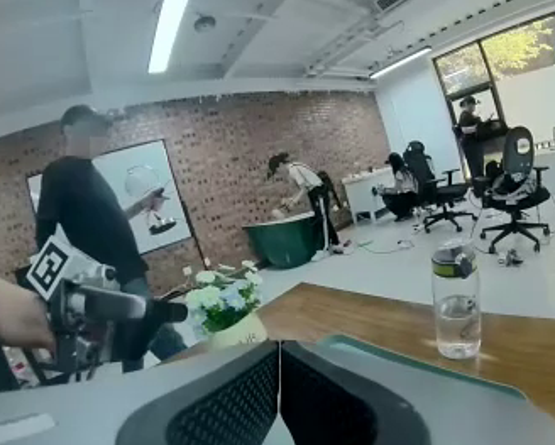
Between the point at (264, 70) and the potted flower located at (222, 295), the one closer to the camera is the potted flower located at (222, 295).
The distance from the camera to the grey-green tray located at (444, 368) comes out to twenty-nine centimetres.
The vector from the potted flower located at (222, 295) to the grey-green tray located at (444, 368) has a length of thirty-seven centimetres.
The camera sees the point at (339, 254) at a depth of three hundred seventeen centimetres.
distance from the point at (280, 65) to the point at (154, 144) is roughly two hundred seventy-eight centimetres
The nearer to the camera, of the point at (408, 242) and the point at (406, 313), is the point at (406, 313).
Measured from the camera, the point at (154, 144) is two hundred six centimetres away.
